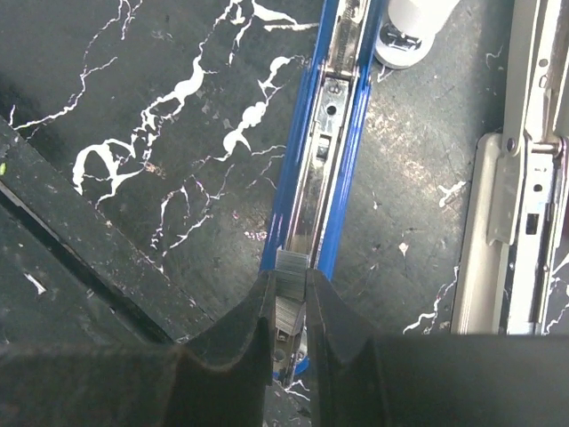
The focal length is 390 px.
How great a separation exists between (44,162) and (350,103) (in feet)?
0.56

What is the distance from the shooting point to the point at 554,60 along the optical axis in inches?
6.13

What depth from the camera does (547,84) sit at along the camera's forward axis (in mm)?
158

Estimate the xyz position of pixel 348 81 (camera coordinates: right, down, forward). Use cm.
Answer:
(2.6, -5.4, 15.6)

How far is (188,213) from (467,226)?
137mm

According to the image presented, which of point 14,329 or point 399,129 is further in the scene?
point 14,329

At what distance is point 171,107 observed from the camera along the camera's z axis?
189 millimetres

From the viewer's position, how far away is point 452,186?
0.598 ft

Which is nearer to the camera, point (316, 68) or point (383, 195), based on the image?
point (316, 68)

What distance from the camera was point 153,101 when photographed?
0.19m

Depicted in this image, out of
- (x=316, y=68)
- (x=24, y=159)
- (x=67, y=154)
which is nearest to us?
(x=316, y=68)

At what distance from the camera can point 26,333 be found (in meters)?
0.21

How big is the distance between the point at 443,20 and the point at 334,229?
0.294ft

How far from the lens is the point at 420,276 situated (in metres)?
0.19

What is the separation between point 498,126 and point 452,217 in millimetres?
47

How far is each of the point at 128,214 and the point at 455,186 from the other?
0.534 ft

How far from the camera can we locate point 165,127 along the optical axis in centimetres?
19.1

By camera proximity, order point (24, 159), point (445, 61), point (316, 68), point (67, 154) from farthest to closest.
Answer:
1. point (24, 159)
2. point (67, 154)
3. point (445, 61)
4. point (316, 68)

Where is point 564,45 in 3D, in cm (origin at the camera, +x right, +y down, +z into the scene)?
(11.4, -6.9, 15.3)

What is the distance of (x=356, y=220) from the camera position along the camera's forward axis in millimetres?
188

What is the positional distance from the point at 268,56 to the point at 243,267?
10.3 cm

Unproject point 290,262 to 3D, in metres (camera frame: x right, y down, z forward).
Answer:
(0.002, 0.019, 0.150)

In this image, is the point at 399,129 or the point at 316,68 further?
the point at 399,129
